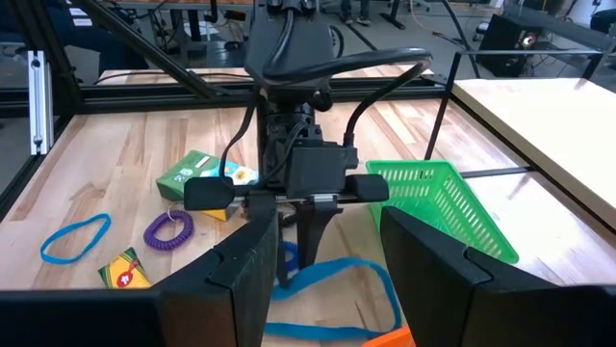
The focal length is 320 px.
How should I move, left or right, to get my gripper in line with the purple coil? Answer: left
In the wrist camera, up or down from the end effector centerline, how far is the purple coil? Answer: 133 mm down
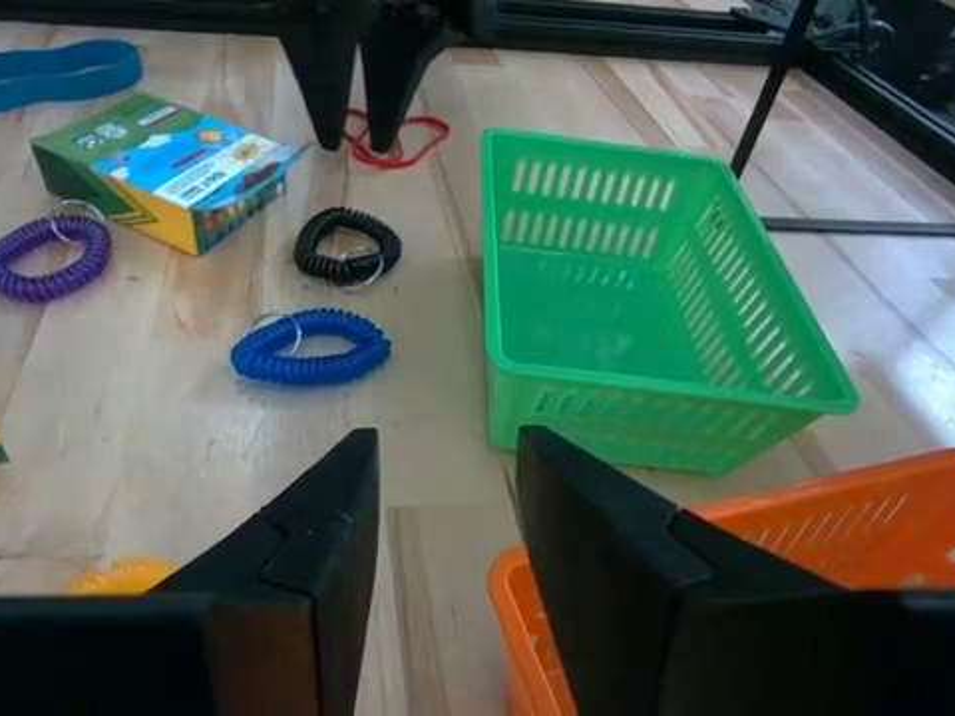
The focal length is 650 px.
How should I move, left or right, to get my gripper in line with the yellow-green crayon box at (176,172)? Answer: left
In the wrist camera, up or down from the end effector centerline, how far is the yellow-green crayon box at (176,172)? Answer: 30 mm up
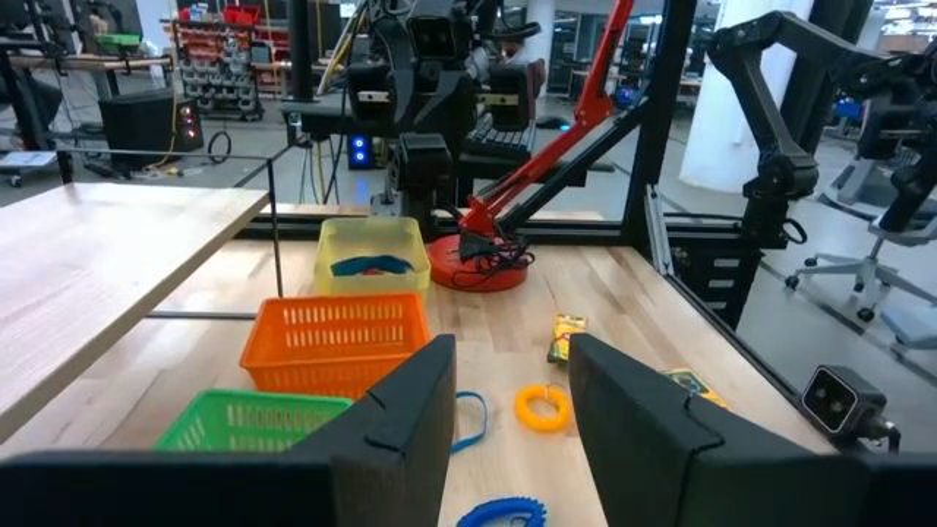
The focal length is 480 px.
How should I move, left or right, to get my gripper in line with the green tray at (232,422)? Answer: left
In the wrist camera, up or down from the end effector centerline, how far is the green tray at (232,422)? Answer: 166 mm down
